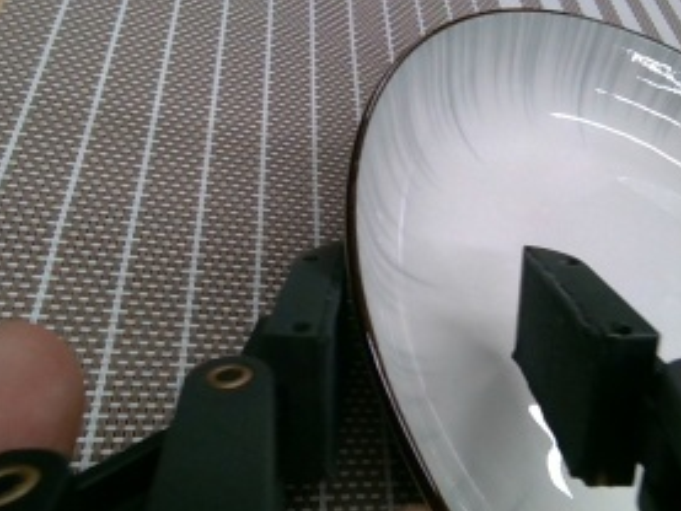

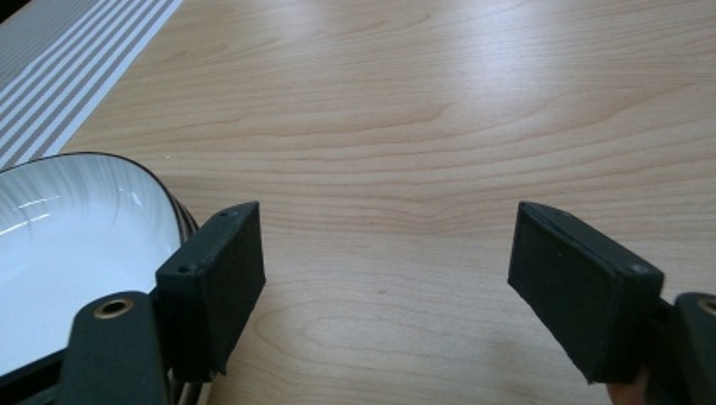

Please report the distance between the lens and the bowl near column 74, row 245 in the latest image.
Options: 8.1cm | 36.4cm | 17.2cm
17.2cm
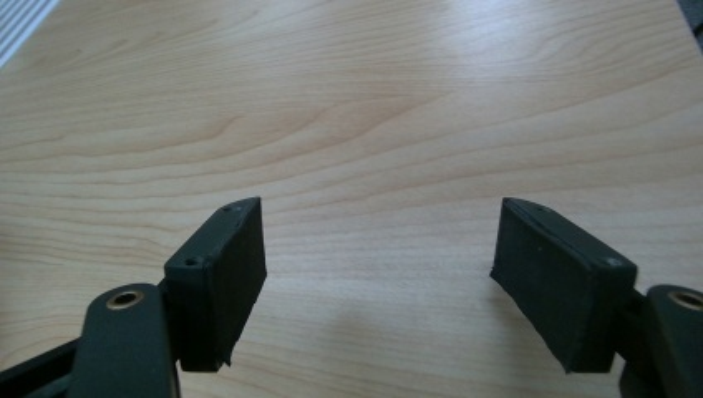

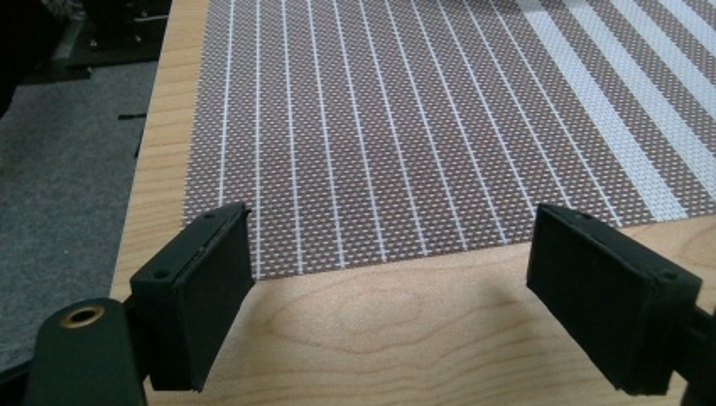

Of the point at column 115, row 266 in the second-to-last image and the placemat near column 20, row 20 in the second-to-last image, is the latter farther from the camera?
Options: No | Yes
Yes
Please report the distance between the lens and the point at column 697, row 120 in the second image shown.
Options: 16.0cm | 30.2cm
16.0cm
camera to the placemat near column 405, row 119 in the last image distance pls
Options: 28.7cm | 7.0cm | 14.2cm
14.2cm
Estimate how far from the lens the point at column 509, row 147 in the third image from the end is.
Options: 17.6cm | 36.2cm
17.6cm
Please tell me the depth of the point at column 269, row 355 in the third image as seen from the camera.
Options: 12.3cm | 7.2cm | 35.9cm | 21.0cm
12.3cm
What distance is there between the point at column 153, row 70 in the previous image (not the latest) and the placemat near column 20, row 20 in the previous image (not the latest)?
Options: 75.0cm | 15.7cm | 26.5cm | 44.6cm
26.5cm
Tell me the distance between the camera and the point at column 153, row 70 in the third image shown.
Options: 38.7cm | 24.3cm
24.3cm
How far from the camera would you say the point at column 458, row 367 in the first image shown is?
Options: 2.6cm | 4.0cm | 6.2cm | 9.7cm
9.7cm
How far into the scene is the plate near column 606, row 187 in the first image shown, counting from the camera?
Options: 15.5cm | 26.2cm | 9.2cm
15.5cm
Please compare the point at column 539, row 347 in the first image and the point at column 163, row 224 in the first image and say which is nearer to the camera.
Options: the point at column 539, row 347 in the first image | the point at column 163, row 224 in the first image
the point at column 539, row 347 in the first image
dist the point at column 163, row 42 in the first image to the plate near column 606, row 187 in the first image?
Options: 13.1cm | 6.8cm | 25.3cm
13.1cm
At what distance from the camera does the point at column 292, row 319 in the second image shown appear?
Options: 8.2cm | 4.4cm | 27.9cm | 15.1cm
15.1cm
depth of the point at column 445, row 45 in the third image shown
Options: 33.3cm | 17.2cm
17.2cm
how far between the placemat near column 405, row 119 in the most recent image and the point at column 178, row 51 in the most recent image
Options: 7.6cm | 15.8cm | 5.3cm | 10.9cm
10.9cm
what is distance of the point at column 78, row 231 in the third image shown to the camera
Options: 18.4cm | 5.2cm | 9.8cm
18.4cm
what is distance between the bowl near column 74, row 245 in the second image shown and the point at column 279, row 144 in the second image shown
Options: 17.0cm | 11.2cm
11.2cm
